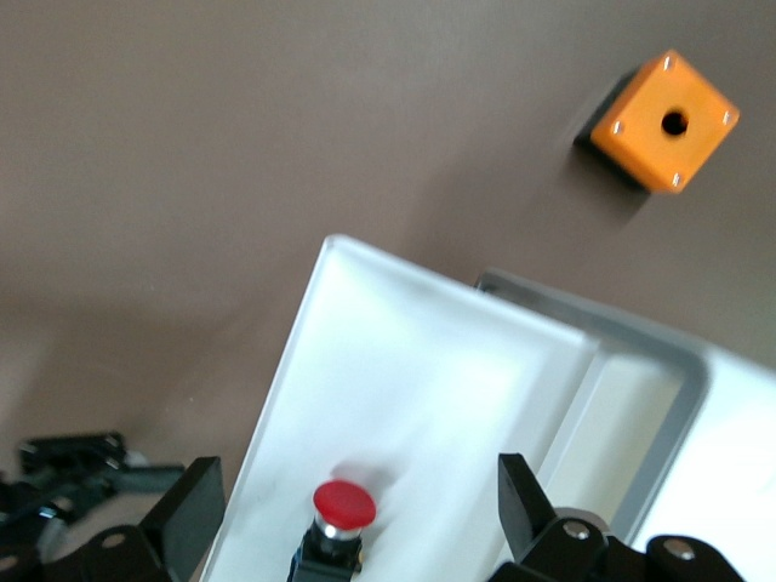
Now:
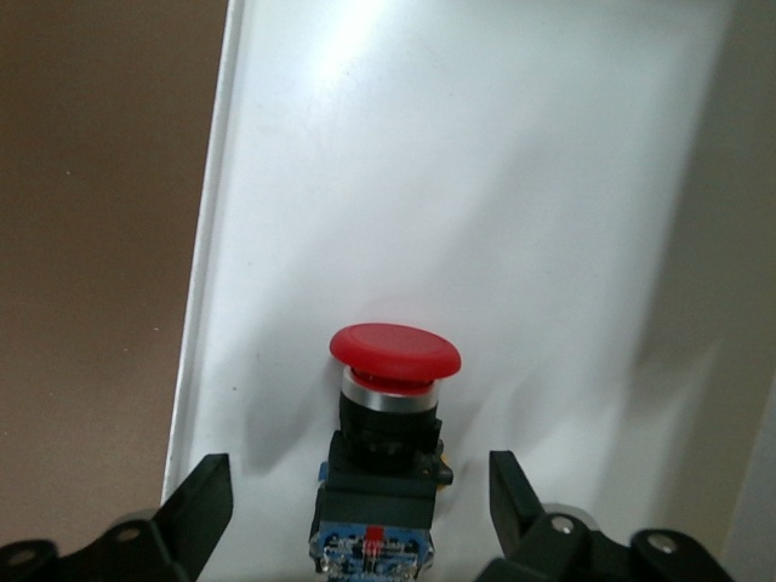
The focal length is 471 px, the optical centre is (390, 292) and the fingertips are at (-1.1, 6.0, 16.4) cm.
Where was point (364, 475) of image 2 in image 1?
[319, 563]
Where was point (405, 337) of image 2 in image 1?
[351, 494]
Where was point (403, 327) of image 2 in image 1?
[351, 487]
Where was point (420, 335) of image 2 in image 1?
[359, 492]
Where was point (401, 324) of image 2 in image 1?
[351, 482]
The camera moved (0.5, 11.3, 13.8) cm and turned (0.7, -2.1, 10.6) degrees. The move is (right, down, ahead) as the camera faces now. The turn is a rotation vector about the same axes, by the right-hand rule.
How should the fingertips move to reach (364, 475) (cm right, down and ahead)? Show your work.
Same point in image 1: (319, 563)
Lens distortion: small
With the camera's turn undone = (319, 563) rotated by (-0.7, 2.1, -10.6) degrees = (388, 577)
Disparity in y = 577 - 475 = 102 px
Pixels from centre = 577 - 292 = 285 px
Depth = (focal length · move down - pixels from centre · move ahead) / disparity = (471 · 11.3 - 285 · 13.8) / 102 = (5322.3 - 3933) / 102 = 1389.3 / 102 = 13.6 cm
Right of the camera = (x - centre x) · depth / focal length = (364 - 390) · 13.6 / 471 = -0.8 cm
Down from the camera = (y - centre y) · depth / focal length = (475 - 292) · 13.6 / 471 = 5.3 cm
Offset = (right, down, depth) - fingertips = (-0.8, 5.3, 13.6) - (-1.1, 6.0, 16.4) = (0.3, -0.7, -2.8) cm
Would closing now pinch that exact spot? maybe
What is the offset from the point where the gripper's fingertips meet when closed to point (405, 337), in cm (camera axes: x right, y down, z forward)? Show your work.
Same point in image 1: (351, 494)
Lens distortion: small
With the camera's turn undone = (351, 494) rotated by (-0.7, 2.1, -10.6) degrees = (407, 503)
Disparity in y = 503 - 337 = 166 px
Pixels from centre = 503 - 292 = 211 px
Depth = (focal length · move down - pixels from centre · move ahead) / disparity = (471 · 11.3 - 211 · 13.8) / 166 = (5322.3 - 2911.8) / 166 = 2410.5 / 166 = 14.5 cm
Right of the camera = (x - centre x) · depth / focal length = (405 - 390) · 14.5 / 471 = 0.5 cm
Down from the camera = (y - centre y) · depth / focal length = (337 - 292) · 14.5 / 471 = 1.4 cm
Offset = (right, down, depth) - fingertips = (0.5, 1.4, 14.5) - (-1.1, 6.0, 16.4) = (1.6, -4.6, -1.9) cm
Would closing now pinch that exact spot? no
